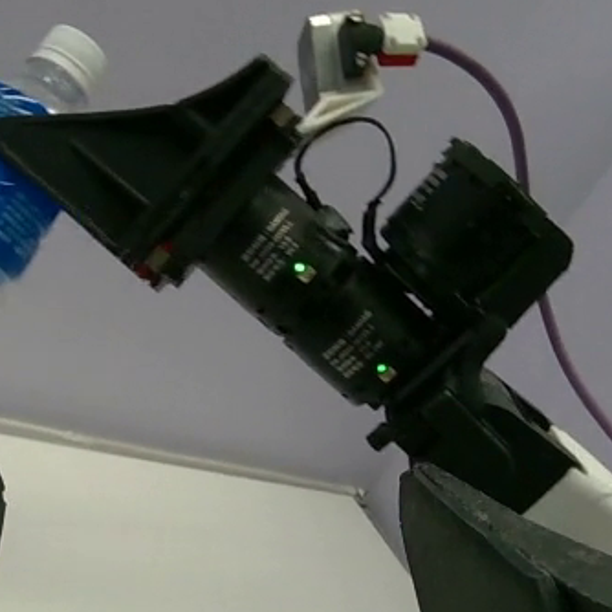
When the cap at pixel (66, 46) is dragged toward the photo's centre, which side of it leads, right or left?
right
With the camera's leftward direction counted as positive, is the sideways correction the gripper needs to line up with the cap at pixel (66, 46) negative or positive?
positive
